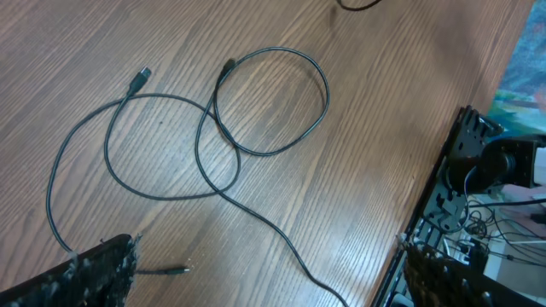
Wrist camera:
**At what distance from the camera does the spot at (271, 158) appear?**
Around 441 mm.

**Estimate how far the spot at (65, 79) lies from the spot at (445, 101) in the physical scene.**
Around 652 mm.

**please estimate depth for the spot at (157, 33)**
Around 424 mm.

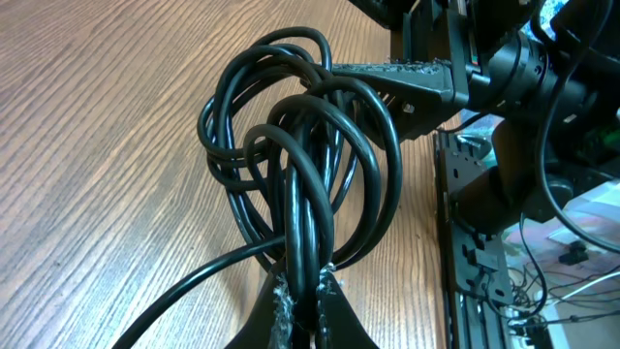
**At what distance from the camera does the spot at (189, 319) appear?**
Around 249 mm.

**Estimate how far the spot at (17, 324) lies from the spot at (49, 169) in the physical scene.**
Around 129 mm.

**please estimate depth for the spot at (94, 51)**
Around 369 mm.

